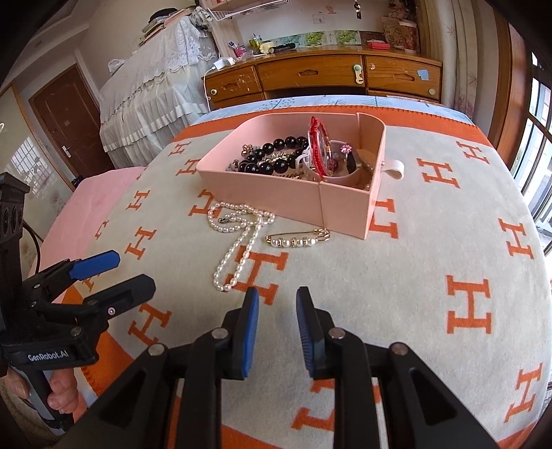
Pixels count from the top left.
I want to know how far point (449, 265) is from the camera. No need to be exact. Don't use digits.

Five inches.

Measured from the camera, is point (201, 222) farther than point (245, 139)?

No.

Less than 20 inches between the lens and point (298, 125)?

Yes.

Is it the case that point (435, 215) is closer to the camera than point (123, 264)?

Yes.

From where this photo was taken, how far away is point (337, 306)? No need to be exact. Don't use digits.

Five inches.

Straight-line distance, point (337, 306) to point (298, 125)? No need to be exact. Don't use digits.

Eight inches.

